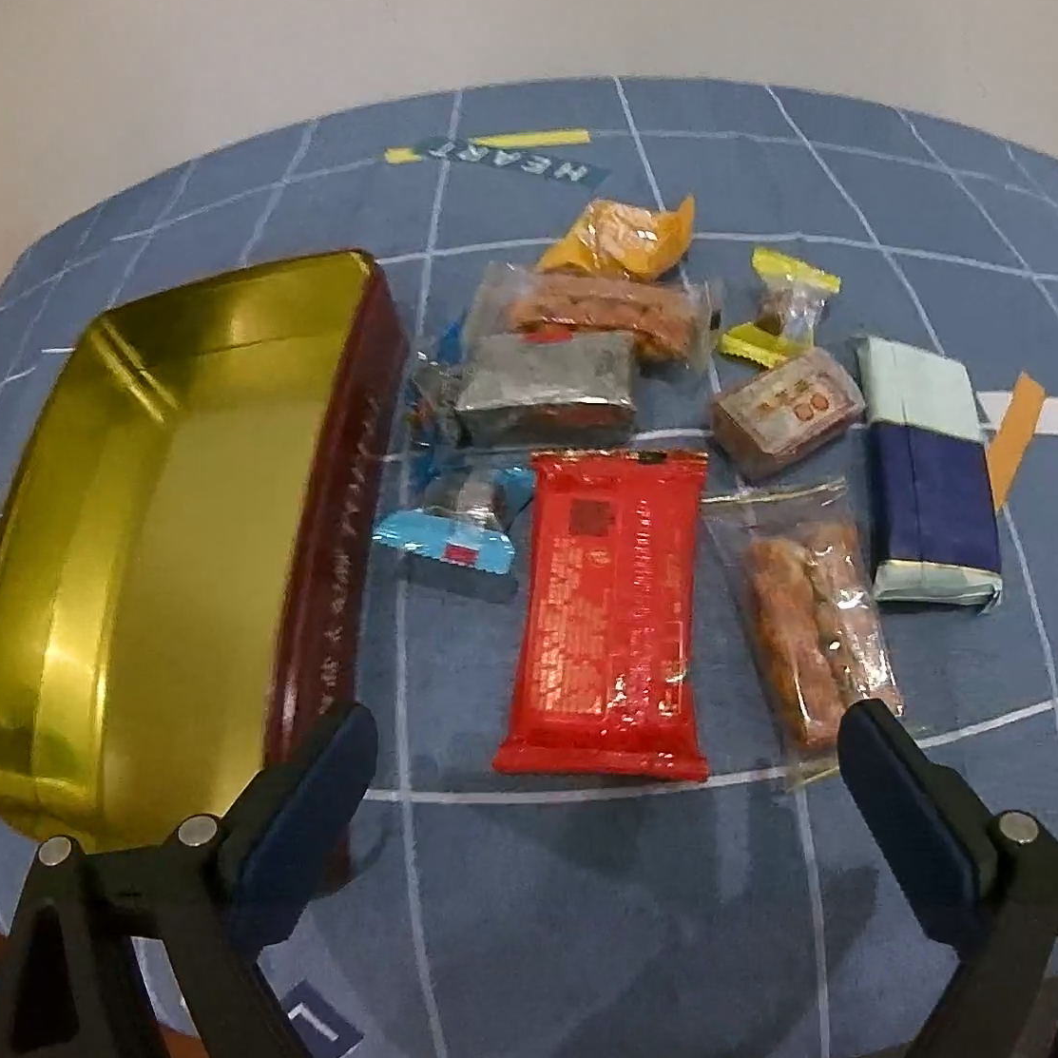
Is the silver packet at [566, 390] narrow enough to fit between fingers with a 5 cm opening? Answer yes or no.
yes

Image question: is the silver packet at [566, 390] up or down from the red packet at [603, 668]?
up

